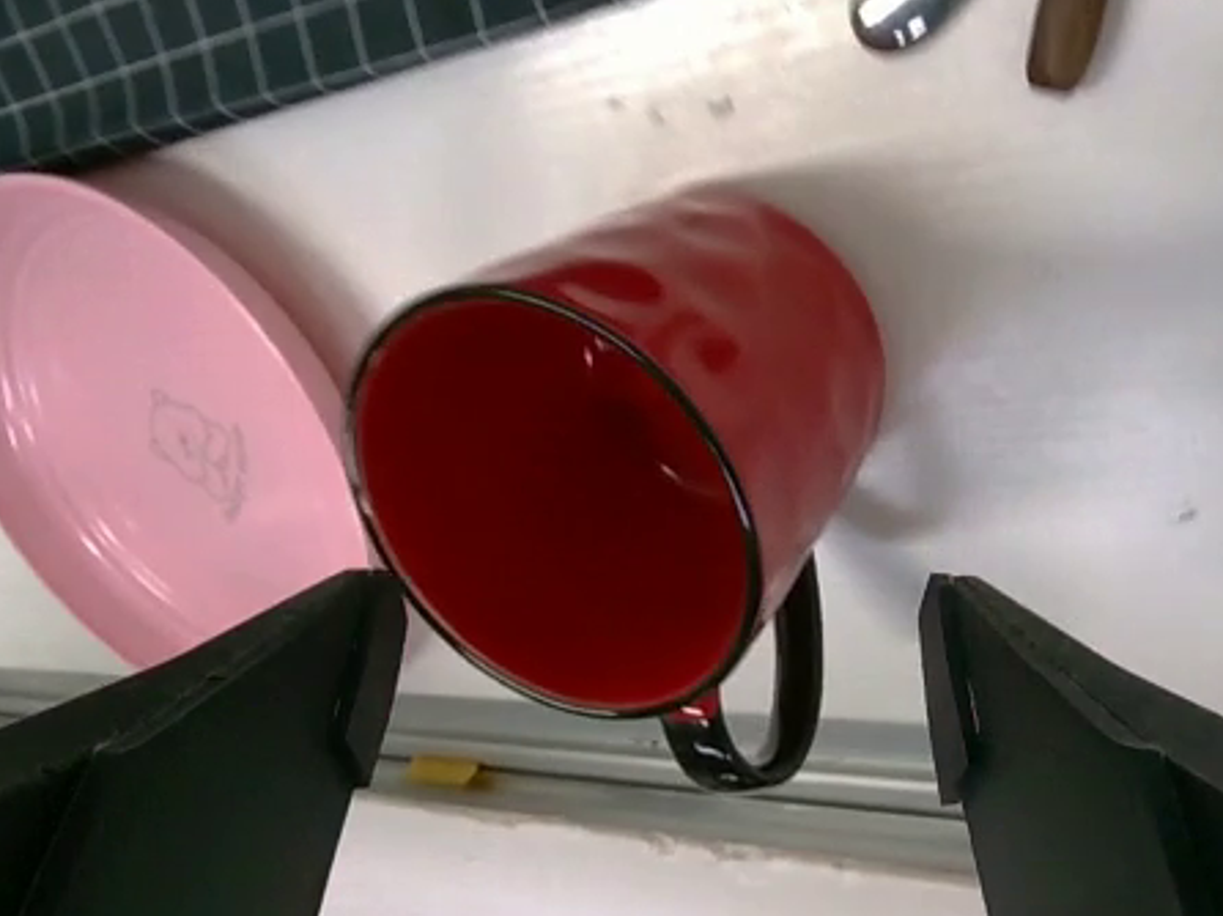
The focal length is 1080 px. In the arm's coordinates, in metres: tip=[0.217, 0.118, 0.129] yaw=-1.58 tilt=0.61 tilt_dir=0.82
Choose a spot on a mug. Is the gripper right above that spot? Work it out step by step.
Mug: pixel (621, 467)
Spot straight below the gripper: (770, 482)
Error right in the image ≈ -0.066 m
Error up in the image ≈ -0.040 m
Image right, in the arm's axes = (cos(yaw), sin(yaw)) = (cos(-1.58), sin(-1.58)) = (-0.009, -1.000)
Image up, in the arm's axes = (-sin(yaw), cos(yaw)) = (1.000, -0.009)
Move = error right * image right + error up * image up = -0.066 * (-0.009, -1.000) + (-0.040) * (1.000, -0.009) = (-0.039, 0.066) m
Target = tip + move = (0.217, 0.118) + (-0.039, 0.066) = (0.178, 0.184) m
Length of the move = sqrt((-0.039)^2 + 0.066^2) = 0.077 m
Lined up (within 0.02 m)? 0.077 >= 0.02, so no
